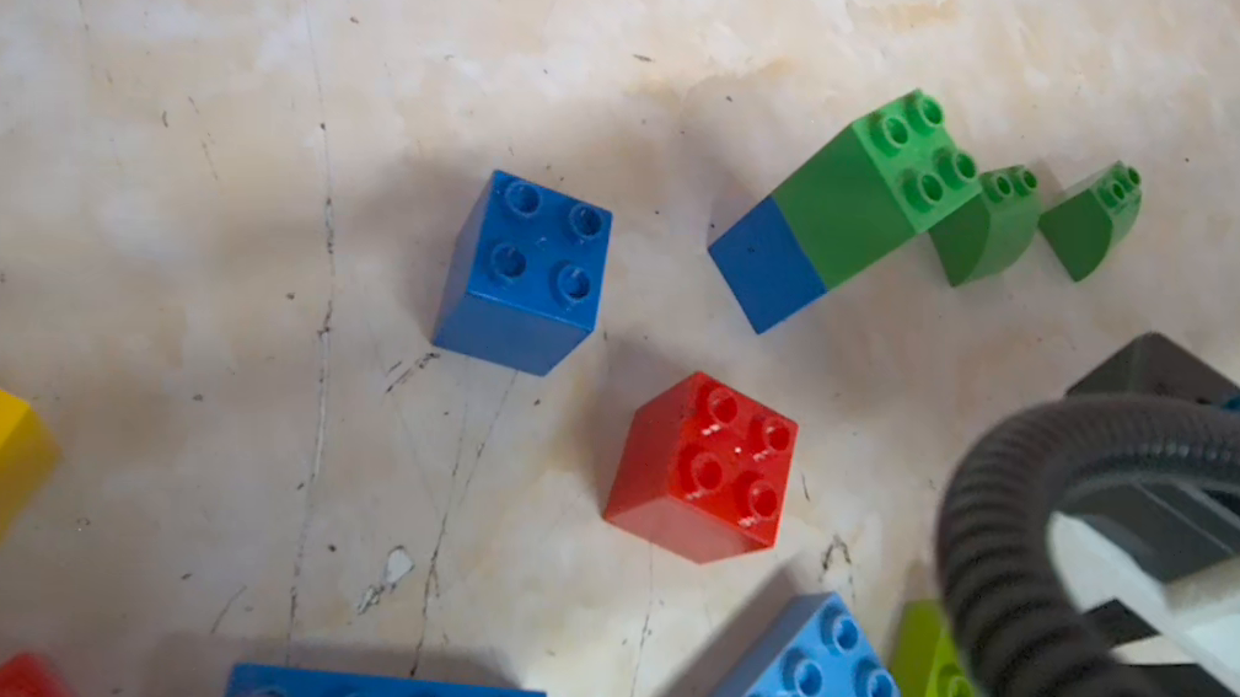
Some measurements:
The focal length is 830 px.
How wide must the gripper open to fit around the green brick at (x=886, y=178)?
Side to side, the width of the green brick at (x=886, y=178) is about 3.1 centimetres.
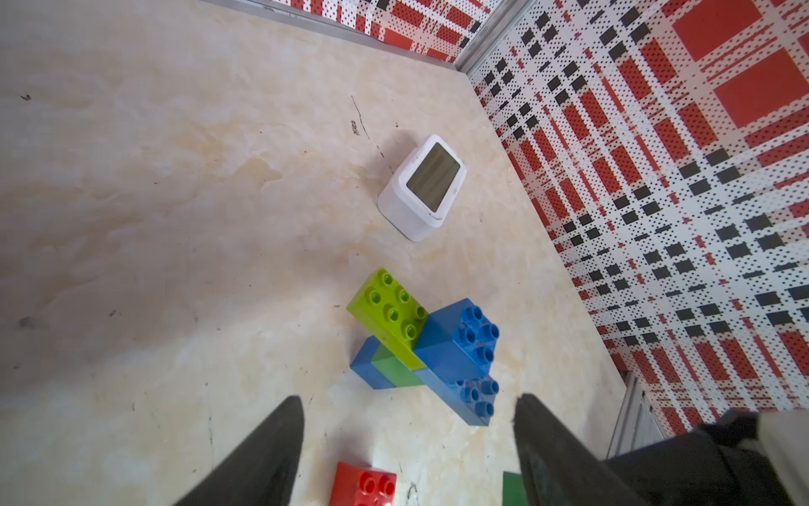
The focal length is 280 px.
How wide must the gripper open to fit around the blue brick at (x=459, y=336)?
Side to side, the width of the blue brick at (x=459, y=336) is about 4.8 centimetres.
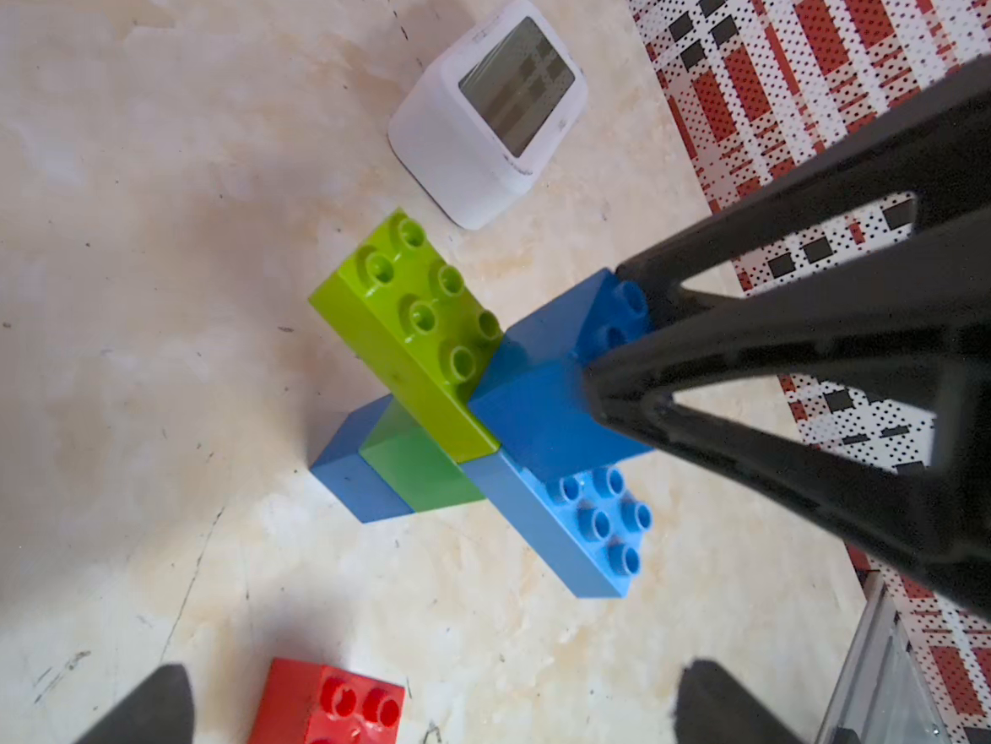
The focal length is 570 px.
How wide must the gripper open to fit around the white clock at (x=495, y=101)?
Side to side, the width of the white clock at (x=495, y=101) is about 7.3 centimetres.
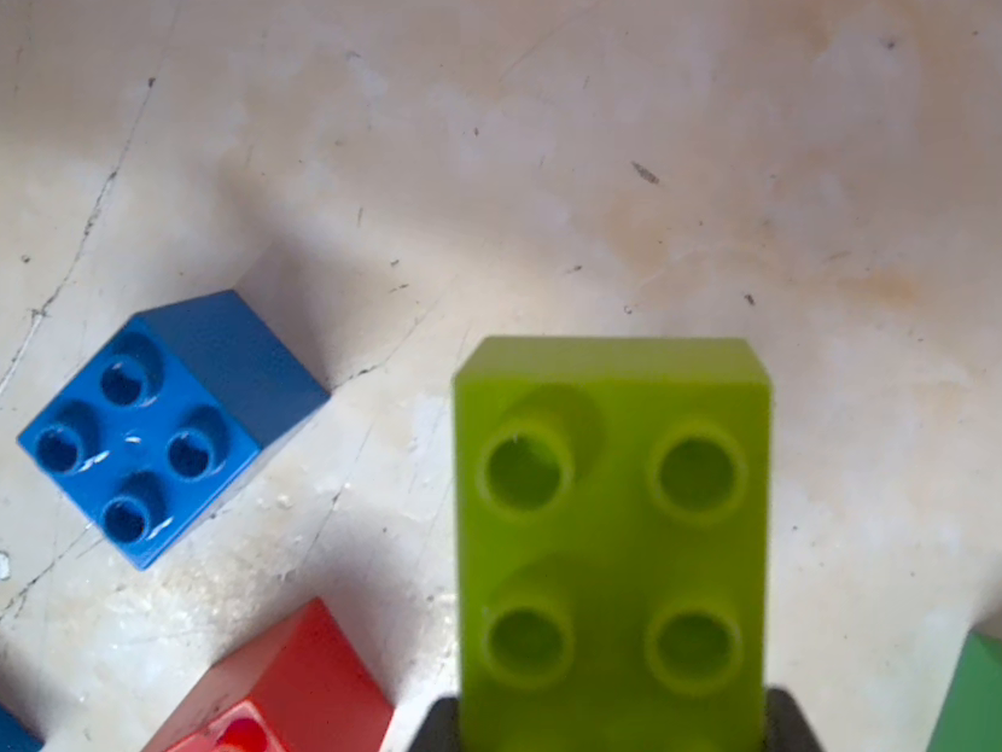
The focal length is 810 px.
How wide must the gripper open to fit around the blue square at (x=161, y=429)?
Side to side, the width of the blue square at (x=161, y=429) is about 3.1 centimetres.
